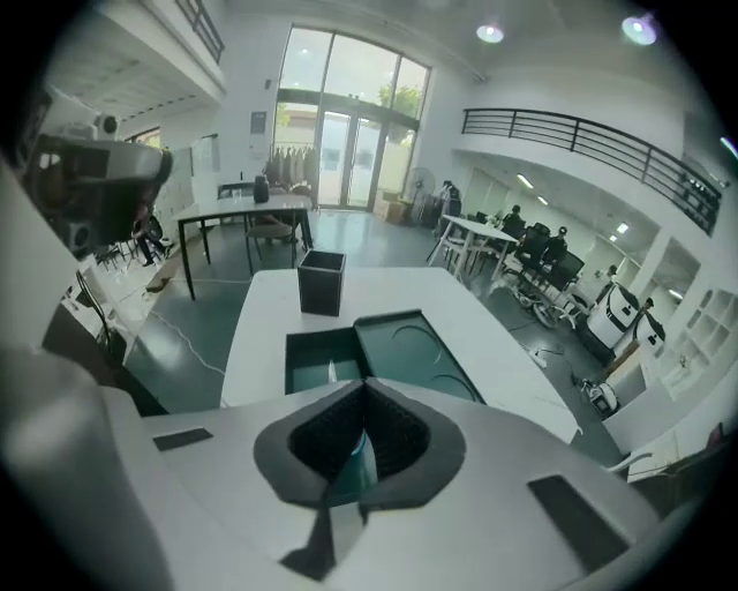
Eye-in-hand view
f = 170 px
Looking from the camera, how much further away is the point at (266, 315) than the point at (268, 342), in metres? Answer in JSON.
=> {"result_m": 0.05}
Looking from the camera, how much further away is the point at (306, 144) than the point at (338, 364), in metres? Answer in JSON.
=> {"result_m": 2.62}
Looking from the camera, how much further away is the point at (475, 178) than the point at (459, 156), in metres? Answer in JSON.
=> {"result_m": 0.64}
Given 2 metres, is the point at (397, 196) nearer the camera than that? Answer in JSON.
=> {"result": false}
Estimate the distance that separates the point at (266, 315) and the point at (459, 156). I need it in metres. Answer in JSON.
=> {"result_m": 6.25}
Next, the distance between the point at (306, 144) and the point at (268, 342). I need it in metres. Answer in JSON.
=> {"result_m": 4.25}
